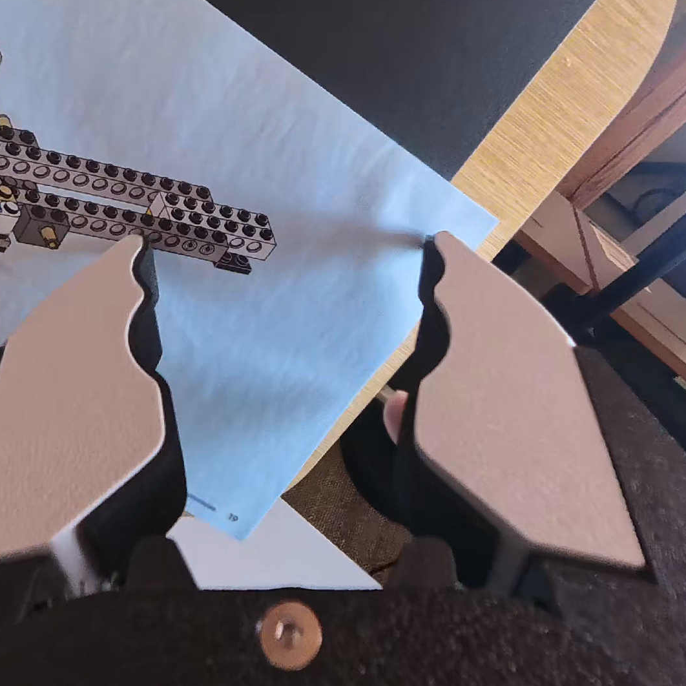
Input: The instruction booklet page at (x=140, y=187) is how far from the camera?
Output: 0.124 m.
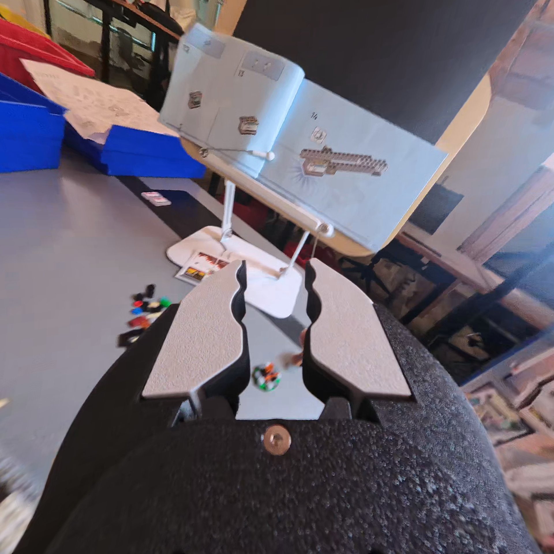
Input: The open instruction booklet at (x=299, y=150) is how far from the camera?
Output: 0.288 m.
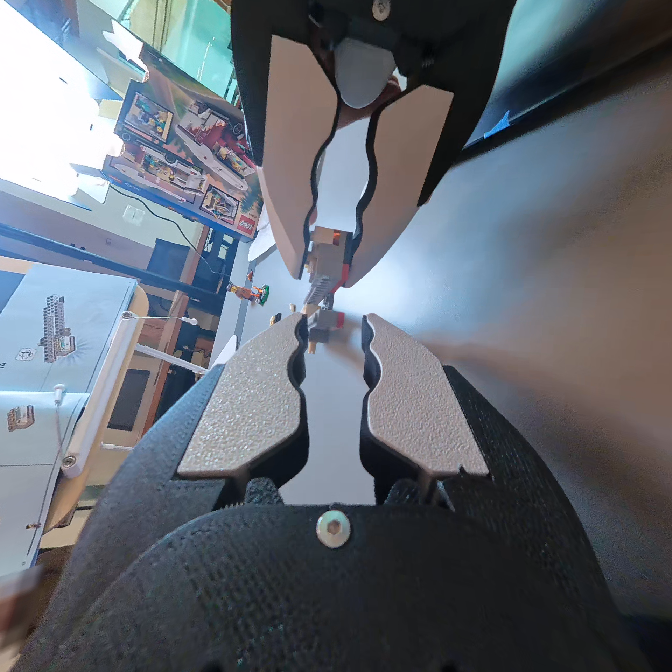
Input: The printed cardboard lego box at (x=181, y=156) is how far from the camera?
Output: 0.513 m.
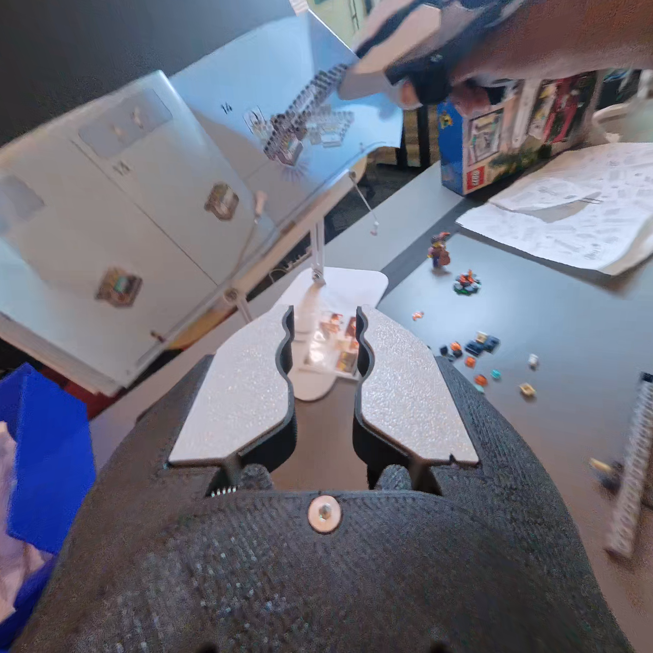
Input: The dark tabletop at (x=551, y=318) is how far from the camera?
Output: 0.289 m.
